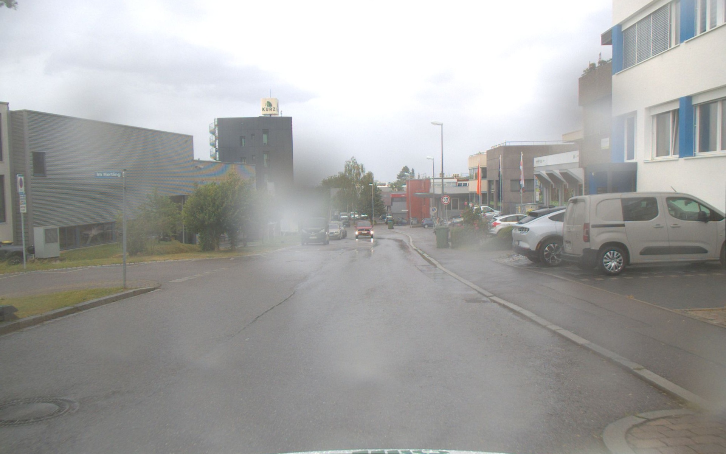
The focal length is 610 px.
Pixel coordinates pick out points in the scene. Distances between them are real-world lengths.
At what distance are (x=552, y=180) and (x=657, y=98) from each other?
30.1 meters

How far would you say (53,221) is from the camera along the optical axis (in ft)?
124

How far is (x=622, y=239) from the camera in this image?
13632 millimetres

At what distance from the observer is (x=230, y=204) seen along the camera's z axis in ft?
98.6

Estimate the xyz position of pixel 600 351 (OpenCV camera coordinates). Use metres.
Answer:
(2.66, 1.40, 7.01)

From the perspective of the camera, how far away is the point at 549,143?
66361 mm

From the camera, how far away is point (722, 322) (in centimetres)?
800

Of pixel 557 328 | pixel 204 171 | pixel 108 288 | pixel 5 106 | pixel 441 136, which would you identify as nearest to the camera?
pixel 557 328

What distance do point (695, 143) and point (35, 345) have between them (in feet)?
57.5

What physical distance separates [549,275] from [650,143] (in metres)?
9.00

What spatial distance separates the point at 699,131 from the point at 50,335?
1736 centimetres

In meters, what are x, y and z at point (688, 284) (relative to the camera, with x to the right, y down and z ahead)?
(6.04, 1.10, 11.54)

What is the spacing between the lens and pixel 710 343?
22.8 ft

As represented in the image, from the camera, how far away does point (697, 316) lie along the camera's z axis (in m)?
8.45

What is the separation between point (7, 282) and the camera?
63.2 feet

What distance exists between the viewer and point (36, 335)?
27.2 feet

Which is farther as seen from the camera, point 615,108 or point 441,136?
point 441,136

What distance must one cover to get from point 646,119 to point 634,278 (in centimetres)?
966

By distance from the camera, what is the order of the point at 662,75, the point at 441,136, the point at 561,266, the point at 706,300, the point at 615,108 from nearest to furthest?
the point at 706,300, the point at 561,266, the point at 662,75, the point at 615,108, the point at 441,136

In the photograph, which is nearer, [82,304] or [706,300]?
[706,300]

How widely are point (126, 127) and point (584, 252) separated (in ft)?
130

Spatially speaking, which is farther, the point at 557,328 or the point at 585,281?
the point at 585,281

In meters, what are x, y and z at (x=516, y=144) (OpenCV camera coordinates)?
(16.05, -8.15, 66.44)
